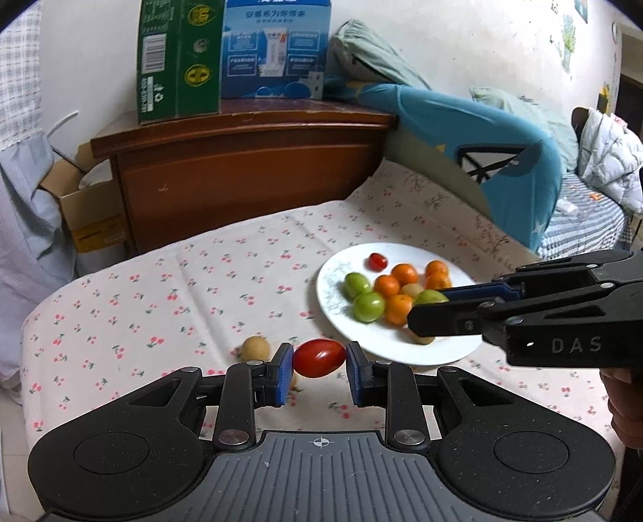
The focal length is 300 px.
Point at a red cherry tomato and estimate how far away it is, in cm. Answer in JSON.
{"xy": [320, 357], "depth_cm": 14.0}
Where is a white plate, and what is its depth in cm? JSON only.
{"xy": [386, 345], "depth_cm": 27.3}
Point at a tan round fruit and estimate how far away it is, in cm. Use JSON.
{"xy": [254, 348], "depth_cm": 24.7}
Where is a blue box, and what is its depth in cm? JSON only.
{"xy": [277, 48], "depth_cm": 49.6}
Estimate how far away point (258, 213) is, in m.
0.481
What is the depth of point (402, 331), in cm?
30.0
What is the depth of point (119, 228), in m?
0.487
